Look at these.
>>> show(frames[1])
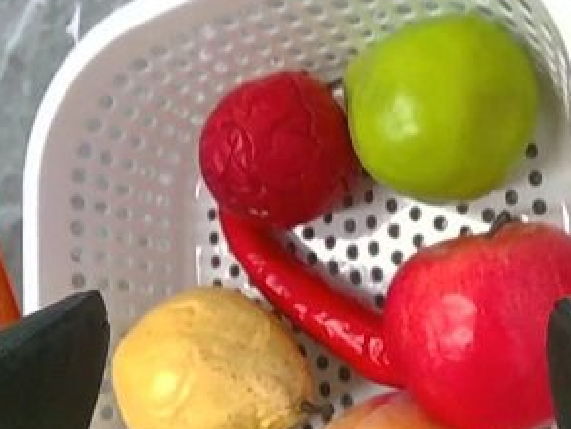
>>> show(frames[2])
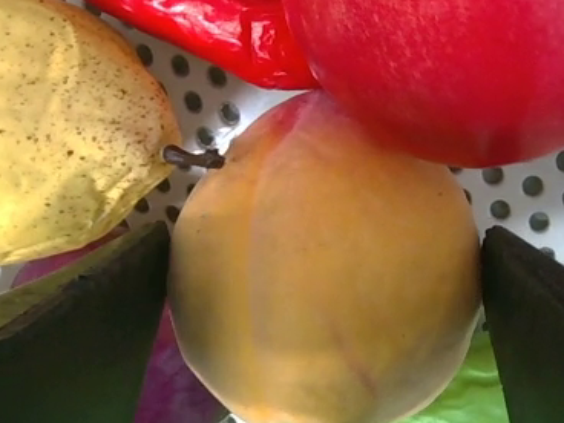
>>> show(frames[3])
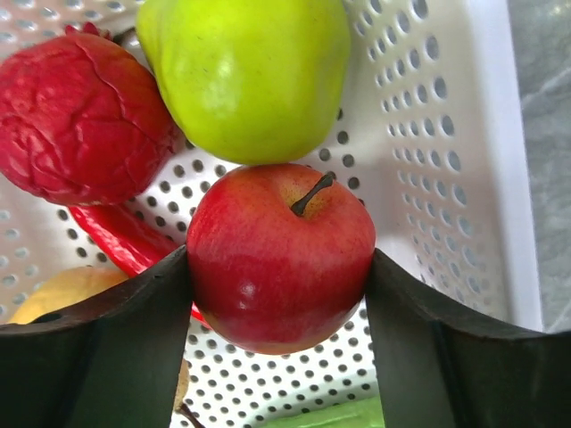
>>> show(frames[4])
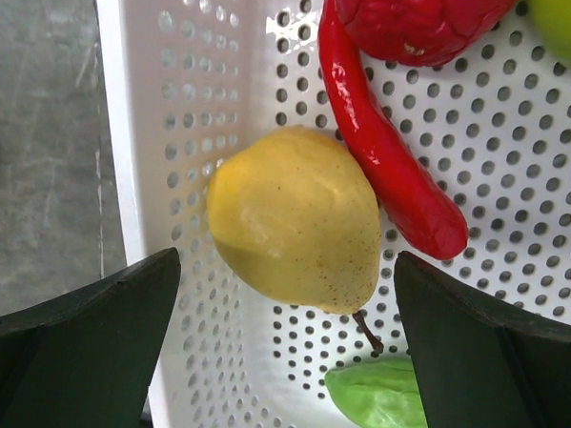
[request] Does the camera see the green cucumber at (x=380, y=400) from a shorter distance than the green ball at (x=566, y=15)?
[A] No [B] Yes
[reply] A
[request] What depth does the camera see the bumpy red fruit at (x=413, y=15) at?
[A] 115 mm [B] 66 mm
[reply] A
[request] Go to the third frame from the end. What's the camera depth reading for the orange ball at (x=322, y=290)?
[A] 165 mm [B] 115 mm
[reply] B
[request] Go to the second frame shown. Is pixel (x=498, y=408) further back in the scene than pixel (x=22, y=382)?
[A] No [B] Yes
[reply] B
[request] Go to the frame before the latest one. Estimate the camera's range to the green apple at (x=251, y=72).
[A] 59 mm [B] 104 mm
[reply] B
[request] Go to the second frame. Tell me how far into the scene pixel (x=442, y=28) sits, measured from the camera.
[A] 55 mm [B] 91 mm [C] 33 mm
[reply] B
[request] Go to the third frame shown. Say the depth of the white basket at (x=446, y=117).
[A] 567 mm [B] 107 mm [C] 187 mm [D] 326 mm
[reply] B
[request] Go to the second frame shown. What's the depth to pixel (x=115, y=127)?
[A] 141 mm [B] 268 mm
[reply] A
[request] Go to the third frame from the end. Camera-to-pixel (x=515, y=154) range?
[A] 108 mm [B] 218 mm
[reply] A
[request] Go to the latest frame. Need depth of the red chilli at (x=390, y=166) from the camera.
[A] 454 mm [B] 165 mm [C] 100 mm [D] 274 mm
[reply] B
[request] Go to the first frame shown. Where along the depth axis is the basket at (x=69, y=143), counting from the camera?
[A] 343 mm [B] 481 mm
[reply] A
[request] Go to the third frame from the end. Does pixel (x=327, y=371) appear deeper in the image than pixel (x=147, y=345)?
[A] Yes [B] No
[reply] B
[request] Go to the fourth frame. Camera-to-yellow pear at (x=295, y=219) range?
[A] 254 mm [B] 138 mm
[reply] B
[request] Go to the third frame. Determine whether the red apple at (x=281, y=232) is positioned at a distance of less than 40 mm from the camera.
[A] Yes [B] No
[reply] B
